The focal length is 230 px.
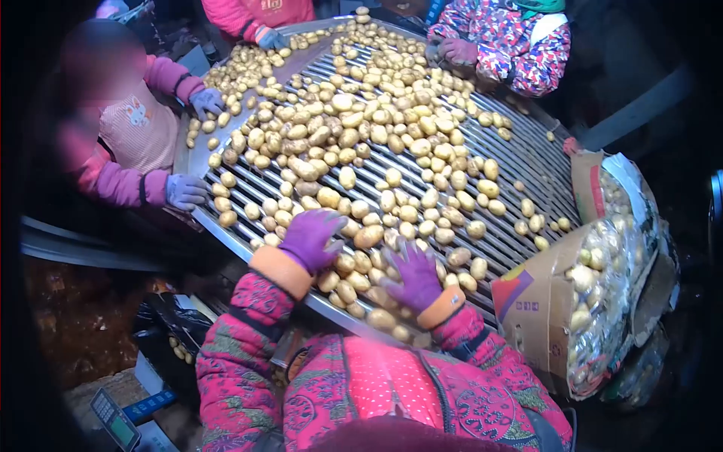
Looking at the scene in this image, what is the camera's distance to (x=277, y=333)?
32.9cm

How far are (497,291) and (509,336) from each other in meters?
0.118

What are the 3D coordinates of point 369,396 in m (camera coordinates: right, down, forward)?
(-0.004, 0.180, 0.203)

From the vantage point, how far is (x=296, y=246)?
0.361m

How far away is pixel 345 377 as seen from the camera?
0.256 metres

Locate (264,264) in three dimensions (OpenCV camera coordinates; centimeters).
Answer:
(-16.2, 5.2, 31.5)

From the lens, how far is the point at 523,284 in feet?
1.357

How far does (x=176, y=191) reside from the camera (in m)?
0.417

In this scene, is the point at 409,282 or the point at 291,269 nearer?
the point at 291,269

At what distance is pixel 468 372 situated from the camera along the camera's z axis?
0.732ft

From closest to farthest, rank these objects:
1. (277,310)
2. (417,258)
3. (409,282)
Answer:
1. (277,310)
2. (409,282)
3. (417,258)

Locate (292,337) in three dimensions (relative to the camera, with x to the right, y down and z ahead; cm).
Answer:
(-35.6, 47.9, 90.2)

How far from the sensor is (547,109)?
30.39 inches

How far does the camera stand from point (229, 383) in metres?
0.201

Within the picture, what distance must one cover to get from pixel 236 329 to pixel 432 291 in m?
0.333

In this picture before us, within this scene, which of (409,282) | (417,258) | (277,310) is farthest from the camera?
(417,258)

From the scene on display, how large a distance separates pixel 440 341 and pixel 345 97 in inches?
23.77

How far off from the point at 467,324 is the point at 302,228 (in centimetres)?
32.5

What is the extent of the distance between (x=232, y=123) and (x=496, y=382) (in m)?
0.859

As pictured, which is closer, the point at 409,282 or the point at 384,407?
the point at 384,407

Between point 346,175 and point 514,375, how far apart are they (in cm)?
52.4

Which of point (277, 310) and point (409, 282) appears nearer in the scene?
point (277, 310)

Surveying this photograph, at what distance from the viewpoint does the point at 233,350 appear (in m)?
0.246
